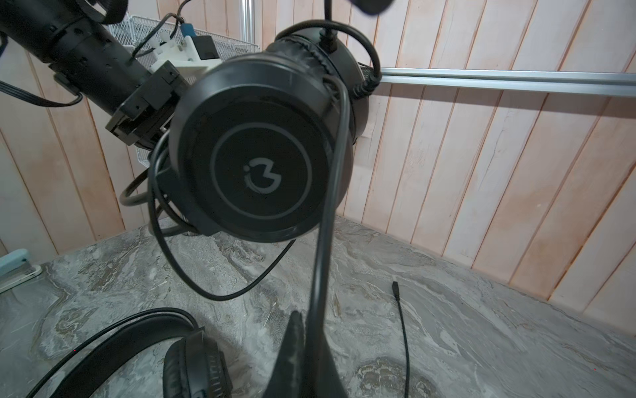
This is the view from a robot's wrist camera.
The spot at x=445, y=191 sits 54.3 cm from the camera.
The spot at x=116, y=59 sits 20.2 cm from the camera.
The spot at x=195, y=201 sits 13.3 cm from the camera.
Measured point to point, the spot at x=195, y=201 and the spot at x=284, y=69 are 8.6 cm apart.
